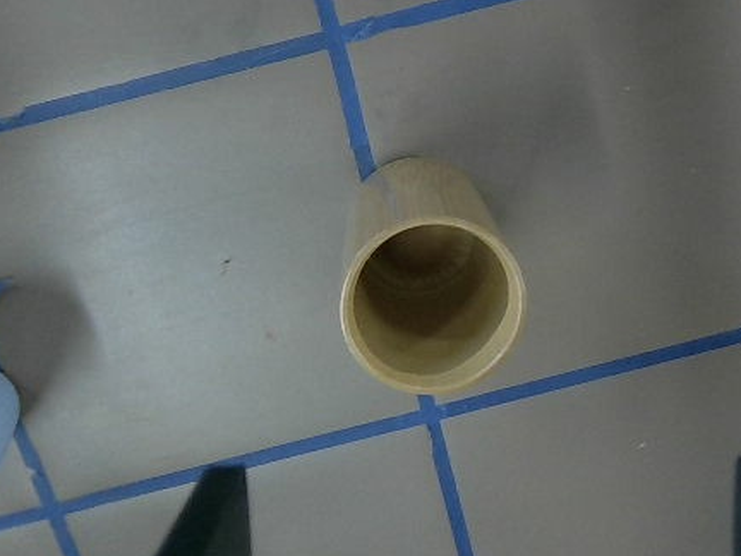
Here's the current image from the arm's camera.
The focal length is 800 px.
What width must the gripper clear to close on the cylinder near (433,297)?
roughly 7.8 cm
